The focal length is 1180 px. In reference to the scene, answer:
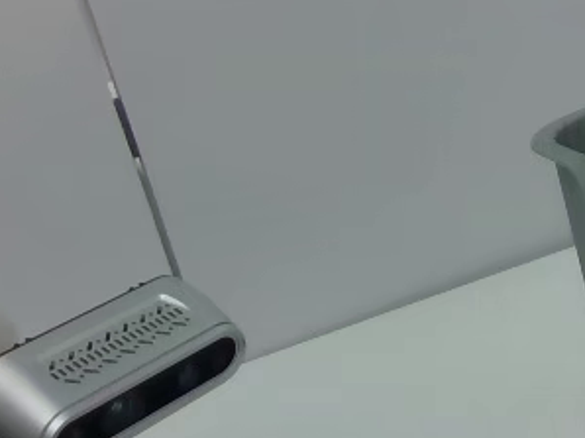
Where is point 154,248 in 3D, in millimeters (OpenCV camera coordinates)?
(-102, 22, 883)

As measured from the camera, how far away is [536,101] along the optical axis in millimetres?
905

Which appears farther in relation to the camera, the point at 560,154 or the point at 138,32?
the point at 138,32

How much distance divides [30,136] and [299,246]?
0.691ft

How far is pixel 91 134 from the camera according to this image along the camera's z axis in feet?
2.804

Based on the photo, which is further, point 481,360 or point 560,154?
point 481,360

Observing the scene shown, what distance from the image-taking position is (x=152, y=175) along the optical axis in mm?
870

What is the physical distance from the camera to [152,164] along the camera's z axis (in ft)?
2.845

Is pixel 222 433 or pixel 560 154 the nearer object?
pixel 560 154

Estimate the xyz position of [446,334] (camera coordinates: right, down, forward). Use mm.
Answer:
(110, 83, 844)

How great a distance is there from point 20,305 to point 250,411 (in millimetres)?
191

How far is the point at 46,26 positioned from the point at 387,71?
244mm

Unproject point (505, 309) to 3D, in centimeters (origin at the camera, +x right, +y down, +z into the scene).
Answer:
(15.5, 6.6, 85.4)

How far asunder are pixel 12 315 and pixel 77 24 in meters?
0.216

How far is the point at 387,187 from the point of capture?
0.902 m

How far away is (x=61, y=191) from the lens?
0.861 m

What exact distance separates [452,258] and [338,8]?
214 mm

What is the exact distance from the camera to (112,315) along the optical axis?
48.0 cm

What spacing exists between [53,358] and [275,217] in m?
0.446

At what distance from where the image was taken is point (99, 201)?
0.868 meters

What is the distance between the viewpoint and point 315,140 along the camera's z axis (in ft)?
2.895
